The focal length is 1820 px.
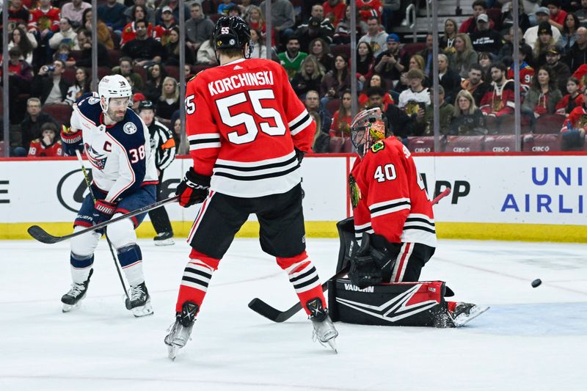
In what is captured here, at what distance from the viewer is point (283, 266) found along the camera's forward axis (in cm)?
698

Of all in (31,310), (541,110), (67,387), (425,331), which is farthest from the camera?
(541,110)

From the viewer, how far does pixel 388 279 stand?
805 centimetres

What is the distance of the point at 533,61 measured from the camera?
15.9 metres

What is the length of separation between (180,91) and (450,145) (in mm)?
2761

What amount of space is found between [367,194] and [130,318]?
4.82 ft

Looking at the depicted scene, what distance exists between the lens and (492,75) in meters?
16.1

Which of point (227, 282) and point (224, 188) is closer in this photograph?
point (224, 188)

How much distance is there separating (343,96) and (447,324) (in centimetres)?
908

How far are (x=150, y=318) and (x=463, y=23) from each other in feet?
29.0

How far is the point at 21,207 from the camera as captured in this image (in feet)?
56.0

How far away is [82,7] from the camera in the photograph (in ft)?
60.4

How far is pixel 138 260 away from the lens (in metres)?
8.93

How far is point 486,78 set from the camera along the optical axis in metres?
16.2

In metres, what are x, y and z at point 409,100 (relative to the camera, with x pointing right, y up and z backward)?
(1.05, 0.87, -16.53)

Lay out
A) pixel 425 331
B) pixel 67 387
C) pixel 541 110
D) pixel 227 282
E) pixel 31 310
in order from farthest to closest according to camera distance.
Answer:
1. pixel 541 110
2. pixel 227 282
3. pixel 31 310
4. pixel 425 331
5. pixel 67 387

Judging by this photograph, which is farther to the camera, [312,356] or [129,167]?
[129,167]

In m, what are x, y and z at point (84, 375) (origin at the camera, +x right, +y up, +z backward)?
(-0.72, -0.62, -6.23)

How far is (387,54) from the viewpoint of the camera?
17.2 meters

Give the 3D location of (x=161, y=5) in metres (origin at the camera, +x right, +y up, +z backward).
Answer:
(-1.34, 1.92, -18.34)

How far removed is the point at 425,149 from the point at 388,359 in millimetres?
9784

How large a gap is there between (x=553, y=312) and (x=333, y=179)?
8.13 metres

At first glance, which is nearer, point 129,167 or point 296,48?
point 129,167
